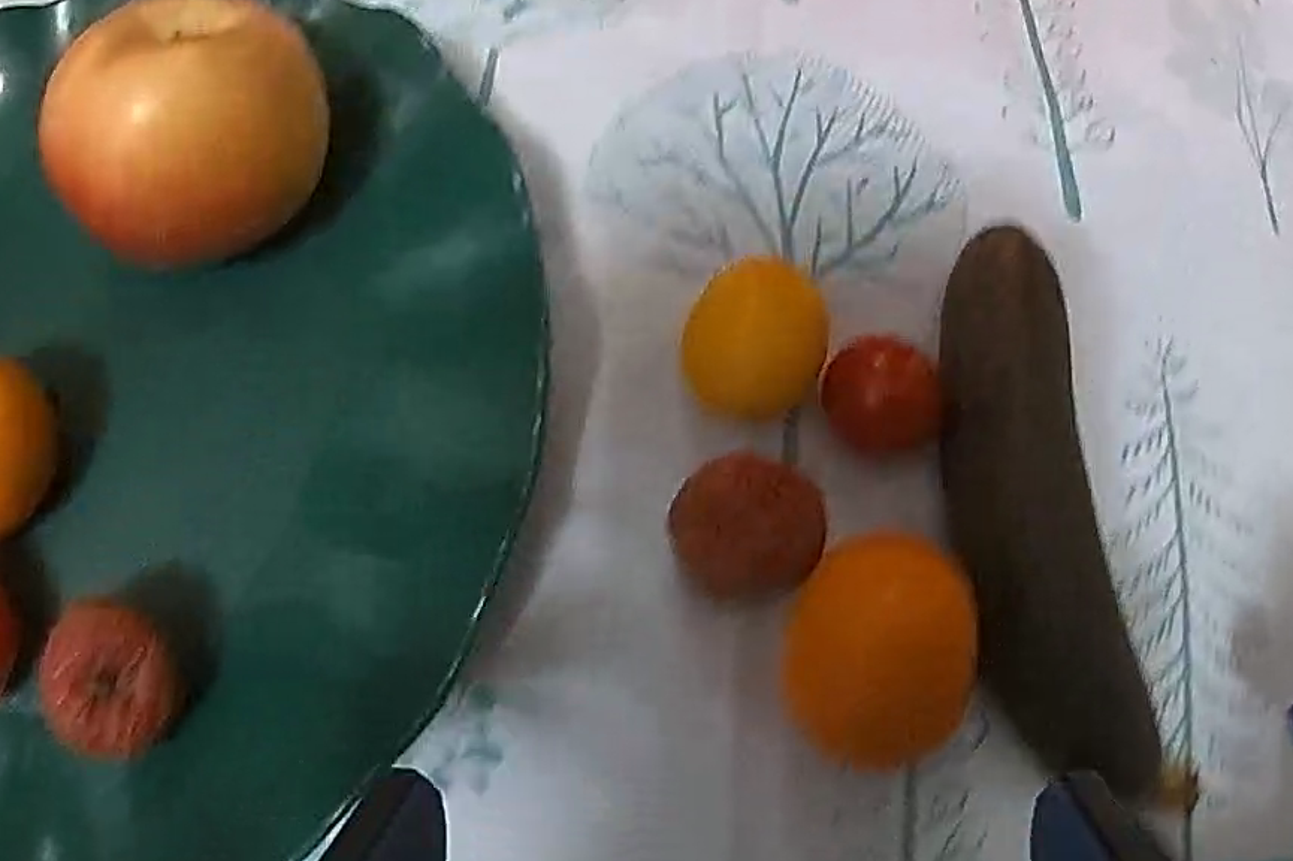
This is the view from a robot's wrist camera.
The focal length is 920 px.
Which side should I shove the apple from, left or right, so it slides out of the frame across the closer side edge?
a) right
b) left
a)
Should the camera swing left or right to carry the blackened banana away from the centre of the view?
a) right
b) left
b)
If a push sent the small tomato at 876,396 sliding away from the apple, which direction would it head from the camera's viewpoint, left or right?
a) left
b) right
b)
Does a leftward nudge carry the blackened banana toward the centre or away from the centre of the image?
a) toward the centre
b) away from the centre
a)
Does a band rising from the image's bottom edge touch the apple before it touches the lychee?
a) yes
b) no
b)
